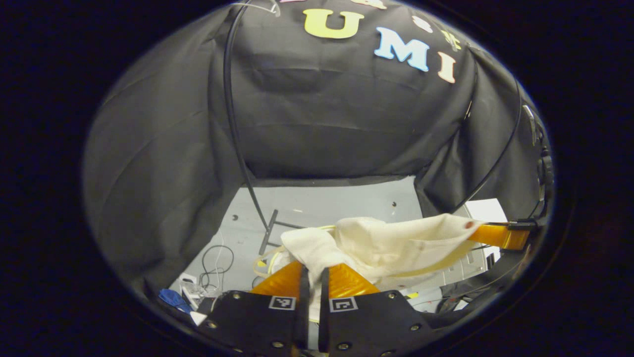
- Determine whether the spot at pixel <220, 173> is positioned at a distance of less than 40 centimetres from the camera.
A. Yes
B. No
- B.
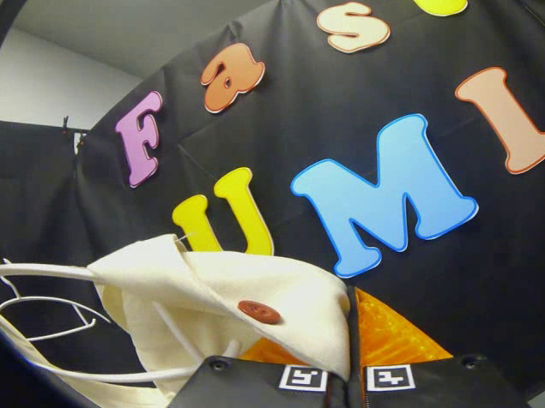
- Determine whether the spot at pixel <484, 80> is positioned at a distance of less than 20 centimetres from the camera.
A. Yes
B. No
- B.
